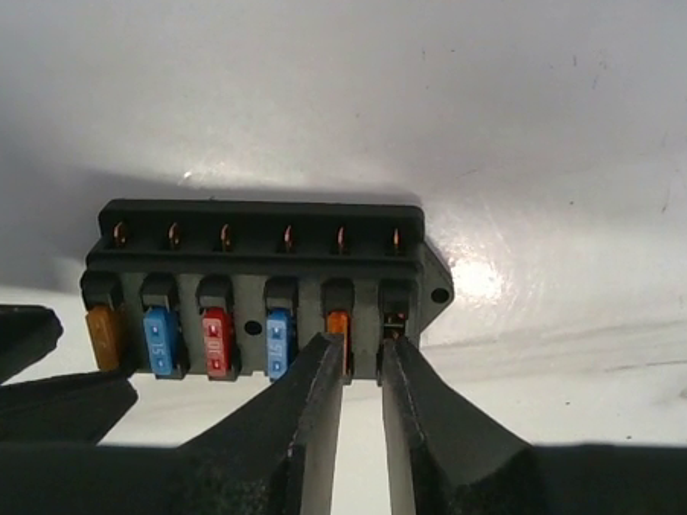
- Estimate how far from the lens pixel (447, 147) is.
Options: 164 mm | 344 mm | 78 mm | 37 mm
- 164 mm
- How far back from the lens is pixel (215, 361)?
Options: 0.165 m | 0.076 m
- 0.165 m
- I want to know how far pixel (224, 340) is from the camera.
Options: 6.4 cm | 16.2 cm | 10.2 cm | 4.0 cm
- 16.2 cm
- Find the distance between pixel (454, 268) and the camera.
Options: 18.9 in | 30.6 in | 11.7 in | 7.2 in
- 7.2 in
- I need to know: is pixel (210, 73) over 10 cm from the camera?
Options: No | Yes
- Yes
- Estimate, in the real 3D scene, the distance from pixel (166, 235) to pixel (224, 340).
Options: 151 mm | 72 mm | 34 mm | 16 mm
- 34 mm
